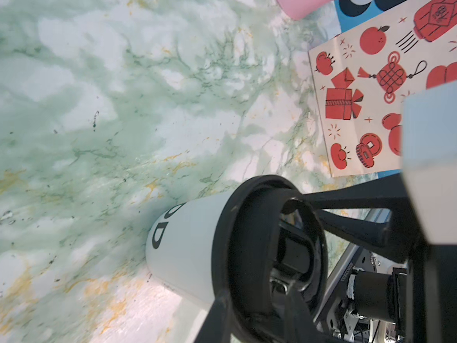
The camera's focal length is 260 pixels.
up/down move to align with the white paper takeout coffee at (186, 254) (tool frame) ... Down 0.035 m
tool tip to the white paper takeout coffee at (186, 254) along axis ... 0.054 m
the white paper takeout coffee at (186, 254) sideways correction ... Left 0.041 m
